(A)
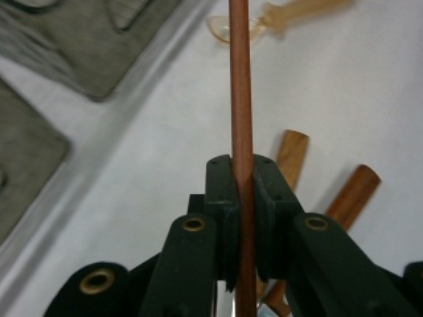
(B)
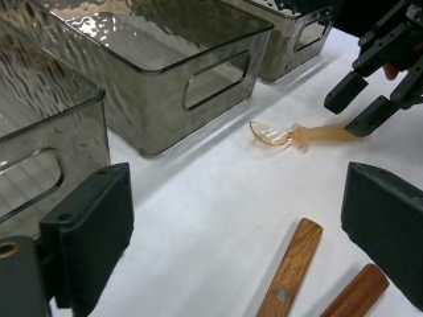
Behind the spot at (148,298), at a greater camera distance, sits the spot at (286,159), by 0.094 m.
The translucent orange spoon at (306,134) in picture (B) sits 0.263 m from the camera.
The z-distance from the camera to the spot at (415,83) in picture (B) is 0.217 m.
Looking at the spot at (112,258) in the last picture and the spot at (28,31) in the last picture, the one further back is the spot at (28,31) in the last picture.
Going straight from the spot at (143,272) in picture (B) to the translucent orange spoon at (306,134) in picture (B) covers 0.182 m.
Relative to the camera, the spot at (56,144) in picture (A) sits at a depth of 0.167 m.
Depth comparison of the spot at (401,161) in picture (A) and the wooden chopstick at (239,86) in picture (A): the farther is the spot at (401,161) in picture (A).
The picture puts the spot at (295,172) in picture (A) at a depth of 0.167 m.
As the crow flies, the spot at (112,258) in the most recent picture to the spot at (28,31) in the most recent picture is 0.256 m.
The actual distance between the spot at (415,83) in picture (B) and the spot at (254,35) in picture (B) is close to 0.131 m.
